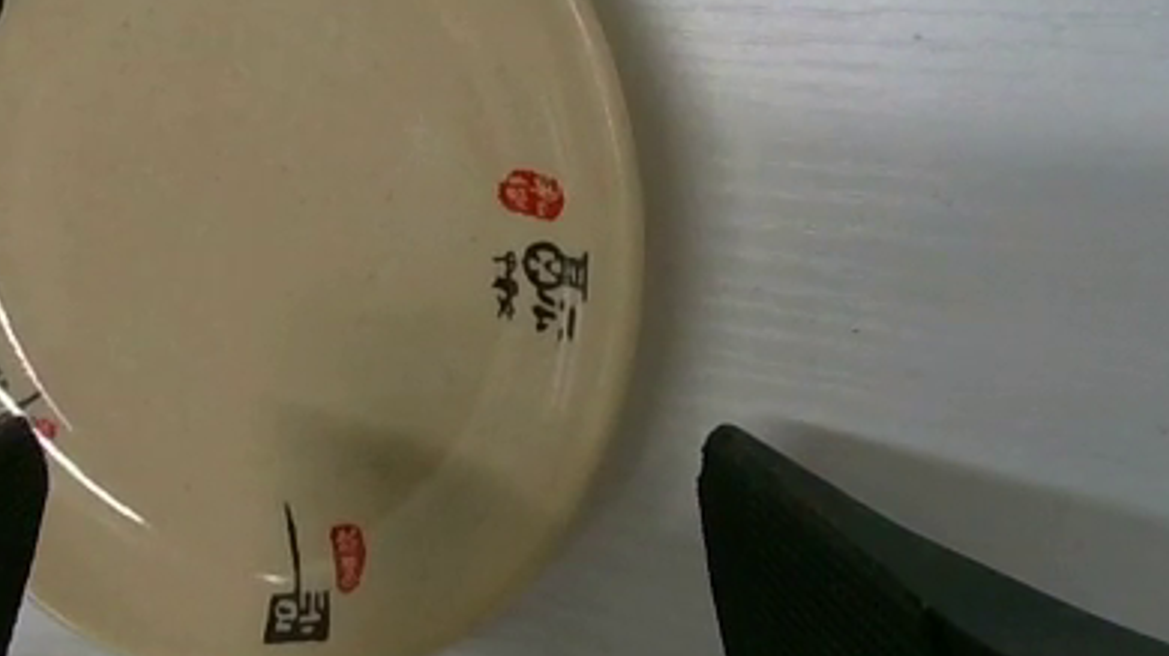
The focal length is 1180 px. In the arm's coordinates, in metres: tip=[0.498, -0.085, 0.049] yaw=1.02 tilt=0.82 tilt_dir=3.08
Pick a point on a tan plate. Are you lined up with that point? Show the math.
Tan plate: pixel (235, 178)
Spot straight below the gripper: (481, 389)
Offset right in the image: about -0.045 m
Offset up in the image: about 0.030 m
Image right, in the arm's axes = (cos(yaw), sin(yaw)) = (cos(1.02), sin(1.02)) = (0.523, 0.852)
Image up, in the arm's axes = (-sin(yaw), cos(yaw)) = (-0.852, 0.523)
Move = offset right * image right + offset up * image up = -0.045 * (0.523, 0.852) + 0.030 * (-0.852, 0.523) = (-0.049, -0.023) m
New position = tip + move = (0.498, -0.085) + (-0.049, -0.023) = (0.449, -0.108) m
Distance to move = sqrt((-0.049)^2 + (-0.023)^2) = 0.054 m
Lined up (within 0.02 m)? 0.054 >= 0.02, so no
